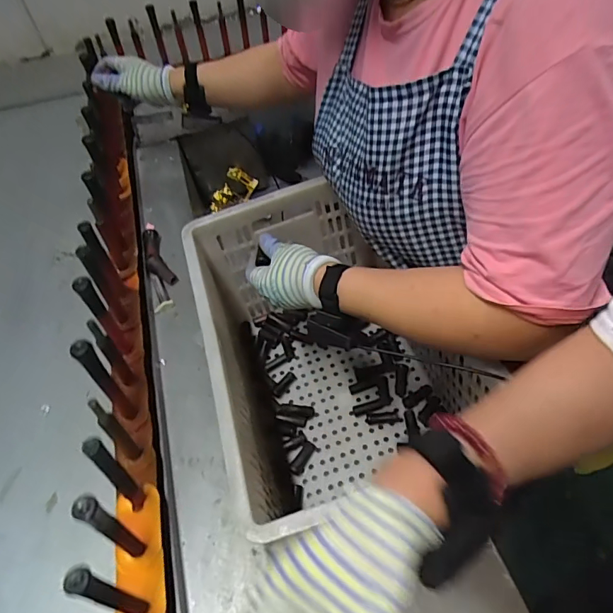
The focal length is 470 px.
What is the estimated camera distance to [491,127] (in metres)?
0.361

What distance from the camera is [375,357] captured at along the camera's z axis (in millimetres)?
784

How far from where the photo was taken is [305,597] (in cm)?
26.0

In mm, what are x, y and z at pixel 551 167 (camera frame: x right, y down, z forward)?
(175, -100, 337)

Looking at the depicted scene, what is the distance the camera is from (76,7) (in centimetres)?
115.4

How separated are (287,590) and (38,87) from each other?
5.239 feet

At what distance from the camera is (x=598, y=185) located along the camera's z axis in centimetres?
34.3

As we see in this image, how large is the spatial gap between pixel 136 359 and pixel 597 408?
1.706 feet

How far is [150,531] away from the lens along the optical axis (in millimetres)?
490

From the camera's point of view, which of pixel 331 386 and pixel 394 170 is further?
pixel 331 386

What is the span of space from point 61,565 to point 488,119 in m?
0.590

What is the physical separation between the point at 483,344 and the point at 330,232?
415 mm

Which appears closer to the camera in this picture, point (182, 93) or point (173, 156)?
point (182, 93)

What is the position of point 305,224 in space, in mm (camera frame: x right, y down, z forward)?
(-2, -131, 747)

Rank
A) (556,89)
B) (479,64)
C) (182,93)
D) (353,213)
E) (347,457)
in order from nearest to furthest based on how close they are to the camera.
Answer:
(556,89) → (479,64) → (353,213) → (347,457) → (182,93)

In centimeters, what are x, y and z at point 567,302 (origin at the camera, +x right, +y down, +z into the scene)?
(20.9, -0.3, 37.7)

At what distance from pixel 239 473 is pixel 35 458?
0.285m

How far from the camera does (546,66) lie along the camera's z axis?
319 millimetres

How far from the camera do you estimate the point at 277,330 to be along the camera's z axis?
33.39 inches

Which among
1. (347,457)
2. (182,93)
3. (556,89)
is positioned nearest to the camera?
(556,89)

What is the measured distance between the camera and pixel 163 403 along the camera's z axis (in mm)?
607

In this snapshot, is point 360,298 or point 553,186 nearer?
point 553,186

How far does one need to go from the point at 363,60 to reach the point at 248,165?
58.8 centimetres
